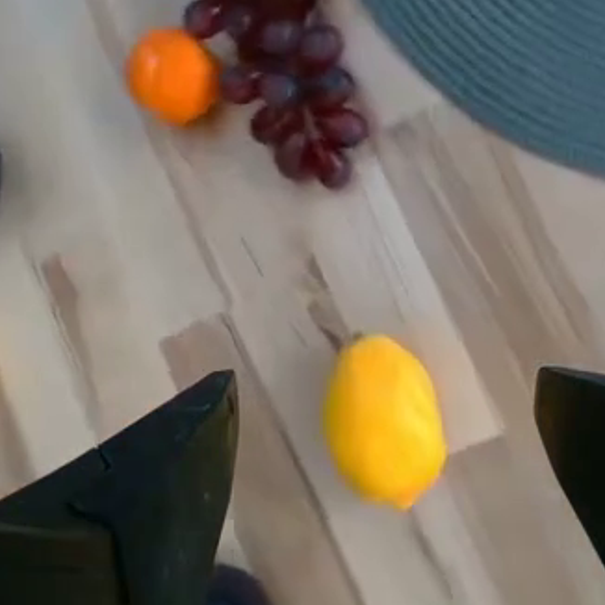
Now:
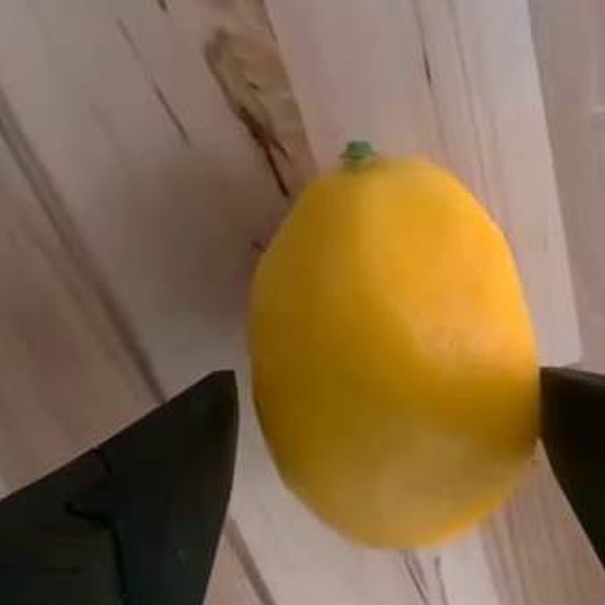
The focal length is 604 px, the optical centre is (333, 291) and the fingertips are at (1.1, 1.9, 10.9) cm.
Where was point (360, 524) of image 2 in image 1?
[369, 486]
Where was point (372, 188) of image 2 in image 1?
[358, 344]
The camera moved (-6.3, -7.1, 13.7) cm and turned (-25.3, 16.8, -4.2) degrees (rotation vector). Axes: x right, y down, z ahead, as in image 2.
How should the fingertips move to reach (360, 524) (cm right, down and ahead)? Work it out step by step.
In image 1: (369, 486)
Lens distortion: small
Corrected for the turn = (369, 486) rotated by (25.3, -16.8, 4.2) degrees = (184, 208)
Disparity in y = 208 - 524 = -316 px
Pixels from centre = 208 - 291 = -83 px
Depth = (focal length * move down - pixels from centre * move ahead) / disparity = (604 * (-7.1) - (-83) * 13.7) / (-316) = (-4288.4 - (-1137.1)) / (-316) = -3151.3 / (-316) = 10.0 cm
Right of the camera = (x - centre x) * depth / focal length = (360 - 333) * 10.0 / 604 = 0.4 cm
Down from the camera = (y - centre y) * depth / focal length = (524 - 291) * 10.0 / 604 = 3.9 cm
Offset = (right, down, depth) - fingertips = (0.4, 3.9, 10.0) - (1.1, 1.9, 10.9) = (-0.7, 2.0, -0.9) cm
Between the fingers? maybe
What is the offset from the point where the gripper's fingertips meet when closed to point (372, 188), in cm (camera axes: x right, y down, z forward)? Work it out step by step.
In image 1: (358, 344)
Lens distortion: small
Corrected for the turn = (358, 344) rotated by (25.3, -16.8, 4.2) degrees = (177, 58)
Disparity in x = 177 - 372 = -195 px
Pixels from centre = 177 - 333 = -156 px
Depth = (focal length * move right - pixels from centre * move ahead) / disparity = (604 * (-6.3) - (-156) * 13.7) / (-195) = (-3805.2 - (-2137.2)) / (-195) = -1668 / (-195) = 8.6 cm
Right of the camera = (x - centre x) * depth / focal length = (372 - 333) * 8.6 / 604 = 0.6 cm
Down from the camera = (y - centre y) * depth / focal length = (188 - 291) * 8.6 / 604 = -1.5 cm
Offset = (right, down, depth) - fingertips = (0.6, -1.5, 8.6) - (1.1, 1.9, 10.9) = (-0.5, -3.4, -2.3) cm
Between the fingers? no
